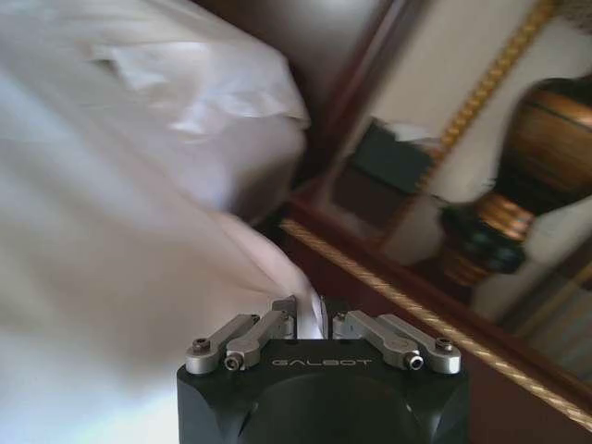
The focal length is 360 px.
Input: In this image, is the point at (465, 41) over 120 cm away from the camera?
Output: nope
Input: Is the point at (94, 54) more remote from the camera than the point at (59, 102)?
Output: yep
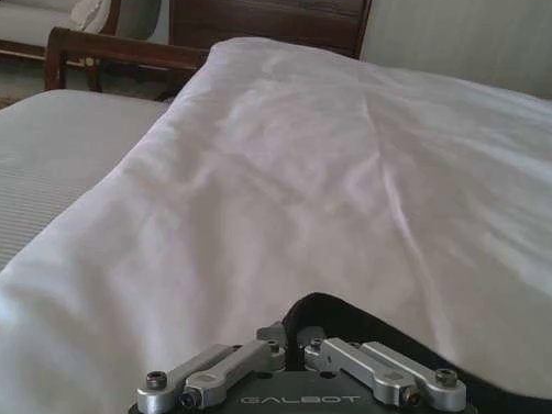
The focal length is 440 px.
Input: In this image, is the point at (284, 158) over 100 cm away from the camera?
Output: nope
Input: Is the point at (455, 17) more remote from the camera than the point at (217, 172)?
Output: yep
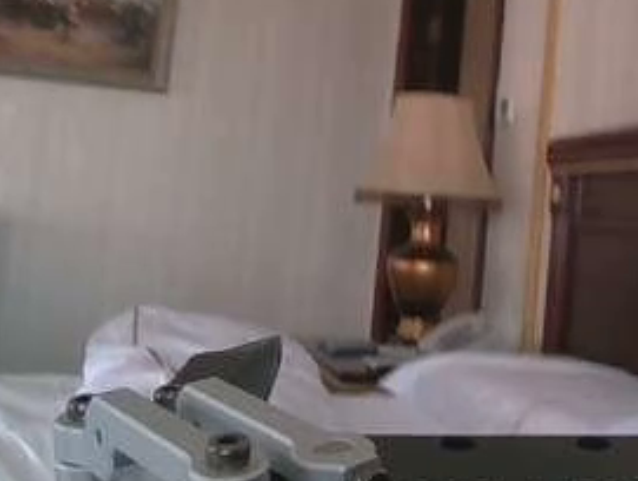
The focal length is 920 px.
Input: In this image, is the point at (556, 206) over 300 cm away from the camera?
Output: nope
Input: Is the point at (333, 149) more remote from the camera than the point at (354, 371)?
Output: yep
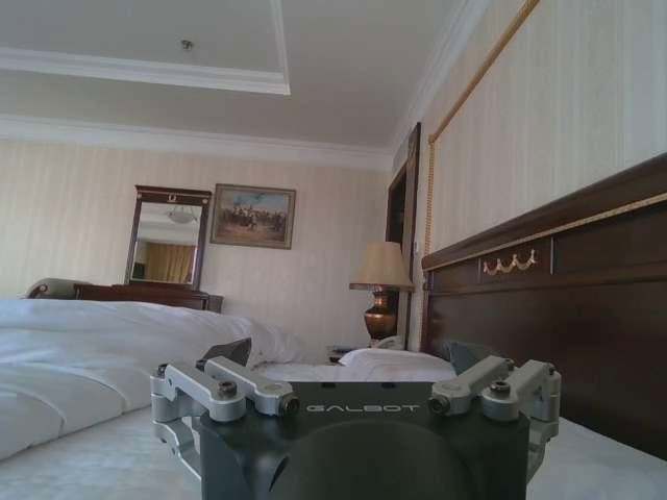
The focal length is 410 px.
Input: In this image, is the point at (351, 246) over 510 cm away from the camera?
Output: nope
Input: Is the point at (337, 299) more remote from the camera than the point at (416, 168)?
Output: yep
